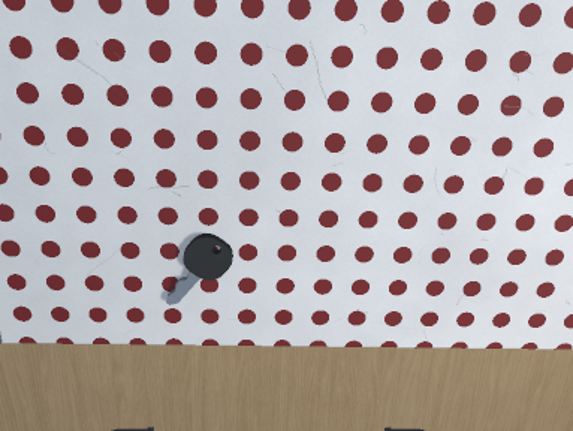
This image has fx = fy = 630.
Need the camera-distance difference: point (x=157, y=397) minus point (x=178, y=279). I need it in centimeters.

124.2

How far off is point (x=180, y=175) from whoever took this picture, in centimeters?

24.3

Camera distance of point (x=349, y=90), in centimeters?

23.1

